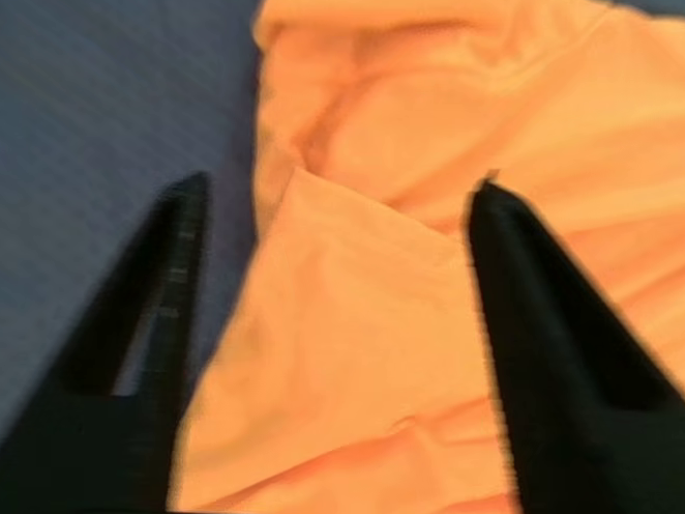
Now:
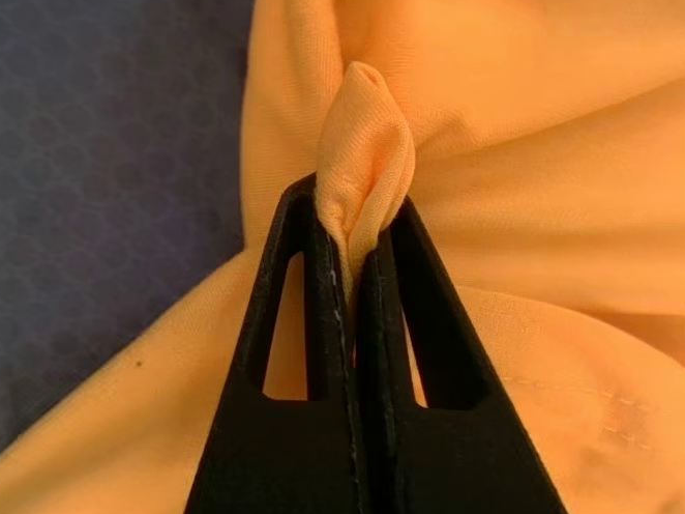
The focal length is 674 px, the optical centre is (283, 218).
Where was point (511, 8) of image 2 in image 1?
[398, 120]
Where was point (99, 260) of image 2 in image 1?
[223, 294]
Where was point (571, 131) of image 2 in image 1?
[445, 169]
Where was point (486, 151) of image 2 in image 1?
[407, 188]
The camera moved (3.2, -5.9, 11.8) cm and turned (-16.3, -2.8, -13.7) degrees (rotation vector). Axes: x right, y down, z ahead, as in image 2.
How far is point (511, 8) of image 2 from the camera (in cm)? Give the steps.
Match in image 1: (398, 120)
Lens distortion: small
Without the rotation = (398, 120) rotated by (16.3, 2.8, 13.7) degrees = (489, -52)
Shift in y = -52 − 8 = -60 px
Pixels from centre = -52 − 218 = -270 px
Depth = (focal length × move down − pixels from centre × move ahead) / shift = (674 × (-5.9) − (-270) × 11.8) / (-60) = (-3976.6 − (-3186)) / (-60) = -790.6 / (-60) = 13.2 cm
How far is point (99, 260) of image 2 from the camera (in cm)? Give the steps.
Match in image 1: (223, 294)
Lens distortion: small
Without the rotation = (223, 294) rotated by (16.3, 2.8, 13.7) degrees = (262, 90)
Shift in y = 90 − 260 = -170 px
Pixels from centre = 90 − 218 = -128 px
Depth = (focal length × move down − pixels from centre × move ahead) / shift = (674 × (-5.9) − (-128) × 11.8) / (-170) = (-3976.6 − (-1510.4)) / (-170) = -2466.2 / (-170) = 14.5 cm
